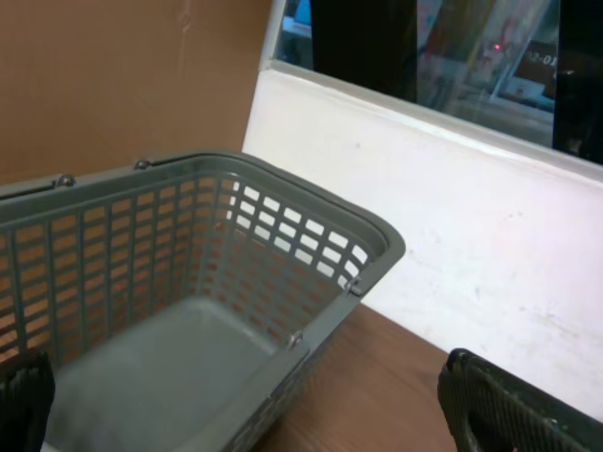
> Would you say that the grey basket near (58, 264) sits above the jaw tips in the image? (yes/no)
Yes.
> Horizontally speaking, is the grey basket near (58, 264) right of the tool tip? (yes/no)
No.
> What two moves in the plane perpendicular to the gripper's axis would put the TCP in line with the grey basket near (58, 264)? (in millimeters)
Left 199 millimeters and down 155 millimeters.
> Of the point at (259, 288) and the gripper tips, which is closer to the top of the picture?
The point at (259, 288).
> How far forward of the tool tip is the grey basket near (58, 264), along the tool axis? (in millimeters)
Roughly 302 millimeters.
